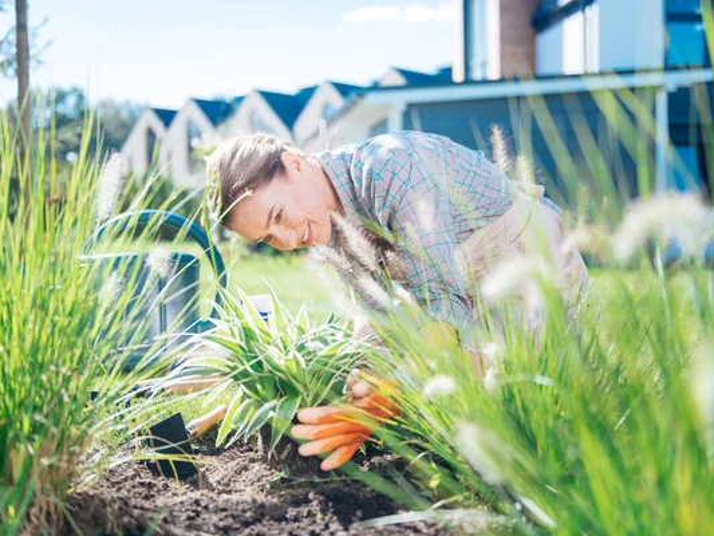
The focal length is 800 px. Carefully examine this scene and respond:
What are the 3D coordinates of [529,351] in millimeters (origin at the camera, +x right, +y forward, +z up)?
(380, 1765, -184)

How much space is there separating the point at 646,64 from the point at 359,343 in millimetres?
13194

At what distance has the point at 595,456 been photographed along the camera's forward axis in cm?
108

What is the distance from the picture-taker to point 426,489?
195 centimetres

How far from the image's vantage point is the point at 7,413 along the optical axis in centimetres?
161

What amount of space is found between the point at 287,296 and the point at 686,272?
7.46m

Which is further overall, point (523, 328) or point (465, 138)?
point (465, 138)

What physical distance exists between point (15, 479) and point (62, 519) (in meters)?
0.20

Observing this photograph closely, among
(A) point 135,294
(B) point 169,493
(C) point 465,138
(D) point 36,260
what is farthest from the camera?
(C) point 465,138

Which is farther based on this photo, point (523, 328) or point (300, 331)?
point (300, 331)

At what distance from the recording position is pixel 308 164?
2.64 metres

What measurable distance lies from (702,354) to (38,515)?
1.31 m

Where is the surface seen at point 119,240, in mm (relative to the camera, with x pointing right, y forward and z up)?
(-546, 1841, 63)

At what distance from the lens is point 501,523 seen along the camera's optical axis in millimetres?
1521

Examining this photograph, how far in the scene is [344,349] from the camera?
223 cm

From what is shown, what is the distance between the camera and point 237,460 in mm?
2334

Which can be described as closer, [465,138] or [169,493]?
[169,493]

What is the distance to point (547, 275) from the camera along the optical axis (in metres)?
1.32

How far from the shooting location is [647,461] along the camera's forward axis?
42.3 inches

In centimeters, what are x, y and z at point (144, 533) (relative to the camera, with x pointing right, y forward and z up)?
(-45, 169, -56)

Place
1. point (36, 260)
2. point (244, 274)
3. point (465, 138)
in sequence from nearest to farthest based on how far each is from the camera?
point (36, 260) < point (244, 274) < point (465, 138)

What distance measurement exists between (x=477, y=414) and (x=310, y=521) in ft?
1.84

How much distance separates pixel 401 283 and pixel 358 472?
0.84 meters
